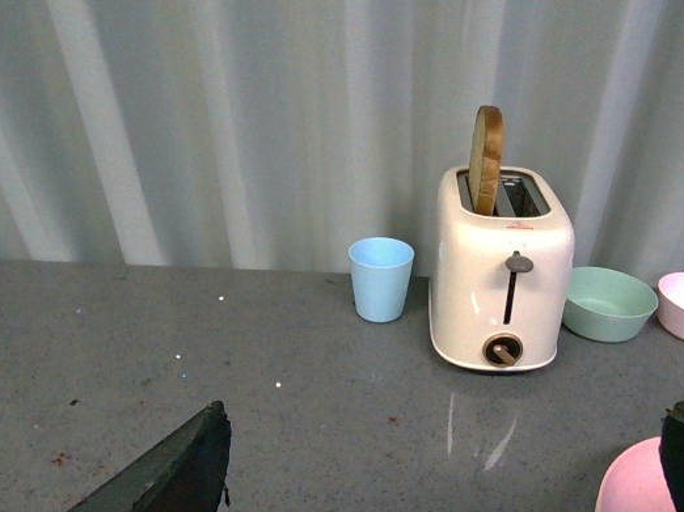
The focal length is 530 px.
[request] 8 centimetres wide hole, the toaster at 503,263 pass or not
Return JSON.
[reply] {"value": false}
